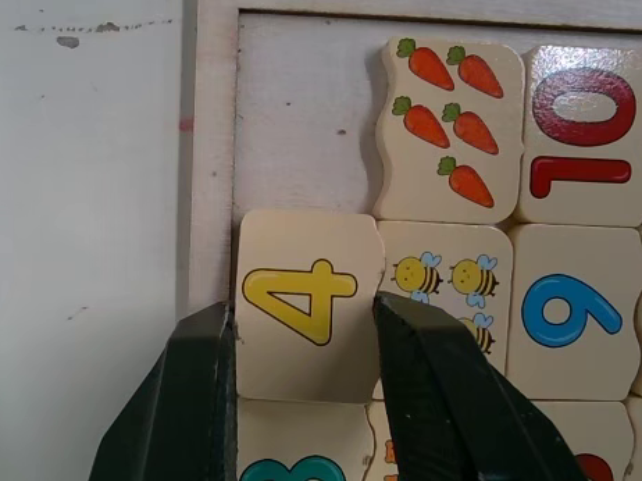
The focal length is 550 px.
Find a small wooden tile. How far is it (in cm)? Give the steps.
Position in the image: (578, 275)
Edge pixels: (573, 398), (578, 226)
Size in pixels = sqrt((578 - 573)^2 + (398 - 226)^2) = 172 px
True size: about 3.5 cm
Distance from the camera = focal length * true size / size in pixels = 550 * 3.5 / 172 = 11.2 cm
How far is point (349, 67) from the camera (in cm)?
10.8
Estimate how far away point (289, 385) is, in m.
0.106
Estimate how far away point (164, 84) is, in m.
0.107
